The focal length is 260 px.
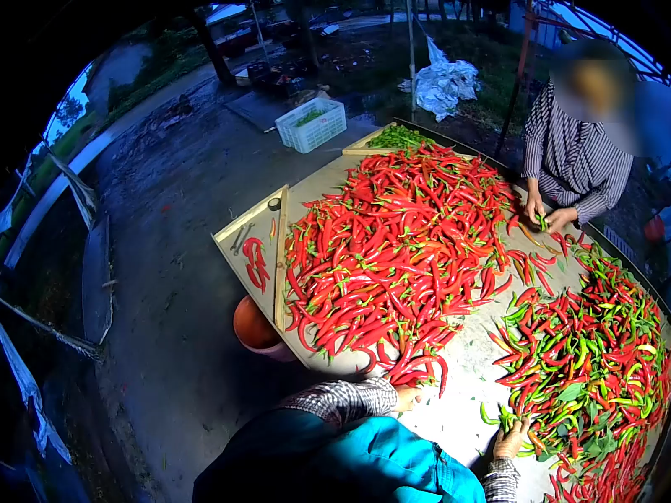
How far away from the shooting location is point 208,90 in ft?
15.308

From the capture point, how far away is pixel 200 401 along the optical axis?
4.095 ft

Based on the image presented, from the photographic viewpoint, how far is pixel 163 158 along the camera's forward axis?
10.239ft

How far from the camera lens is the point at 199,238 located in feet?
6.395

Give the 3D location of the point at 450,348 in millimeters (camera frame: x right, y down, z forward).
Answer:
(319, 269, 631)

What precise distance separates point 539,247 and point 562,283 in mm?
170

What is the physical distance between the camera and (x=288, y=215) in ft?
3.313

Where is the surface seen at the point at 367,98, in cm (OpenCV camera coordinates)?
(59.5, -285.8, 417.9)

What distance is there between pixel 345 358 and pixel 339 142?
2.331 m

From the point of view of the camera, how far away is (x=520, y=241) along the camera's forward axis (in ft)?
2.560

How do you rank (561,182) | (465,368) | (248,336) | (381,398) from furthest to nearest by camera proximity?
(248,336), (561,182), (465,368), (381,398)

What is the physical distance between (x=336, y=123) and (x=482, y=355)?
2401 millimetres

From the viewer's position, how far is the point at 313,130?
2.227m

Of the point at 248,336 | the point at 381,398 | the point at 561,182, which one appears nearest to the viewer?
the point at 381,398

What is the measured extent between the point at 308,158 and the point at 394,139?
4.567 feet

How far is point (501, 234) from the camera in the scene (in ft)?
2.573

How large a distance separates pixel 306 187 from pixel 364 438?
1.029 meters

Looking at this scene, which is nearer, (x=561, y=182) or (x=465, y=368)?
(x=465, y=368)

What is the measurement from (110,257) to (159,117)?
166.79 inches

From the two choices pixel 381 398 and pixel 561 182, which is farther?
pixel 561 182

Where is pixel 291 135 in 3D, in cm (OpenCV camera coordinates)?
(-43.0, -113.9, 232.2)

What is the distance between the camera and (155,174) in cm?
287.3

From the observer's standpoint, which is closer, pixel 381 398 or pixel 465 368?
pixel 381 398
